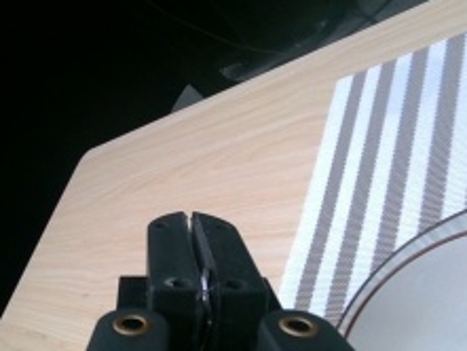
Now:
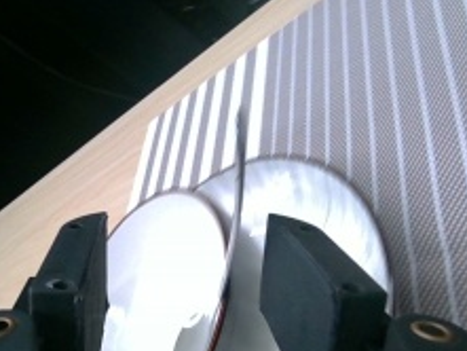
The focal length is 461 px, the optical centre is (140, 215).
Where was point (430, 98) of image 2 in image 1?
out of view
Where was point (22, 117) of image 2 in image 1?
[102, 43]
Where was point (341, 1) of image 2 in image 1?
out of view
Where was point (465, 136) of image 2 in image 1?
out of view
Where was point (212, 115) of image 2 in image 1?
[464, 87]
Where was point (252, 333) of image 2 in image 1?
out of view
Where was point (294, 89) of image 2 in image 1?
out of view
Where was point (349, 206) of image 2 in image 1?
out of view
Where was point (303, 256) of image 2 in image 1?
on the gripper
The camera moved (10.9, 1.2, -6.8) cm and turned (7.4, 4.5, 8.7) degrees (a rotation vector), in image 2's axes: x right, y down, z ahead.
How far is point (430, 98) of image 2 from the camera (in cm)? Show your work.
In image 1: out of view, so can't triangulate
Depth ≈ 21.8 cm
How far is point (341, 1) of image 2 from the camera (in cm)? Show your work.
In image 1: out of view, so can't triangulate
Depth ≈ 31.0 cm
